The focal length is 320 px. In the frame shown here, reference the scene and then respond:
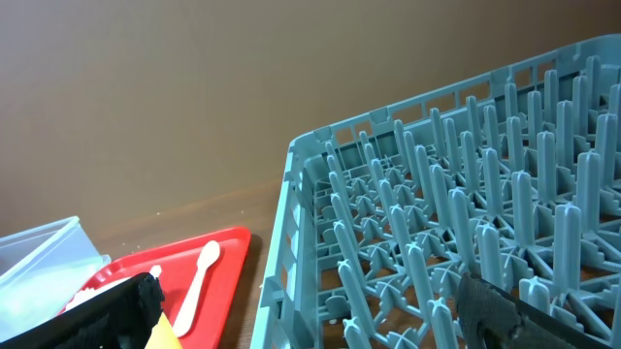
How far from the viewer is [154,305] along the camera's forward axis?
0.093m

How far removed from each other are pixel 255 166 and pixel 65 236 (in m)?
0.344

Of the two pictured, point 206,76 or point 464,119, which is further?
point 206,76

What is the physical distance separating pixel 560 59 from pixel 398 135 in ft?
0.812

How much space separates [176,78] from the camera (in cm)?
58.3

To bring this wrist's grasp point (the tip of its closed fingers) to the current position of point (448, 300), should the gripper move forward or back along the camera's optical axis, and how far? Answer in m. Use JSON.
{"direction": "forward", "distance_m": 0.178}

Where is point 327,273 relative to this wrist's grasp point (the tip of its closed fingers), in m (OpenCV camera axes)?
(0.023, 0.081, 0.269)

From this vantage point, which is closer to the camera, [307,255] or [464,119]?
[307,255]

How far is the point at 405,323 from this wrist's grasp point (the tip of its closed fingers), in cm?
21.9

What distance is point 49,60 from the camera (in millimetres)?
589

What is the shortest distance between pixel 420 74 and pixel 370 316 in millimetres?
432

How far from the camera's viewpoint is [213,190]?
68.6 cm

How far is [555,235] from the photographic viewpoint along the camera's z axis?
0.226 meters

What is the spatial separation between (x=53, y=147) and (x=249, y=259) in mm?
549

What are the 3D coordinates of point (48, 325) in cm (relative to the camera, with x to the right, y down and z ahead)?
(-5.1, 3.0, 6.1)

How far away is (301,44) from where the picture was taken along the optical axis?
539 mm

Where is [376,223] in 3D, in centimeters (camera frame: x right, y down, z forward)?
(8.1, 5.8, 36.7)

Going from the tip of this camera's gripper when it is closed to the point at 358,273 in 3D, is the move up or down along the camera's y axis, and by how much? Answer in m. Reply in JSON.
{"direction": "down", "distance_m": 0.065}

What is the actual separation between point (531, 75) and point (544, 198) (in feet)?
0.810

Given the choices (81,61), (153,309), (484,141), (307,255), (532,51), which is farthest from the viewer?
(81,61)

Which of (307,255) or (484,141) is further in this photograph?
(484,141)

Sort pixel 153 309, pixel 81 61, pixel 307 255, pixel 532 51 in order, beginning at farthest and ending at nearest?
pixel 81 61, pixel 532 51, pixel 307 255, pixel 153 309

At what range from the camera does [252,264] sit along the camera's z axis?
0.431 meters

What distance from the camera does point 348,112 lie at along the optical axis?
0.586 m

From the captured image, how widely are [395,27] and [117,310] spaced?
55.0 centimetres

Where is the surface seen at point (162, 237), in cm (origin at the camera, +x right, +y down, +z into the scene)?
(-27.8, 12.4, 60.2)

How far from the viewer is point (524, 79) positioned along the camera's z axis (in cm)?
47.9
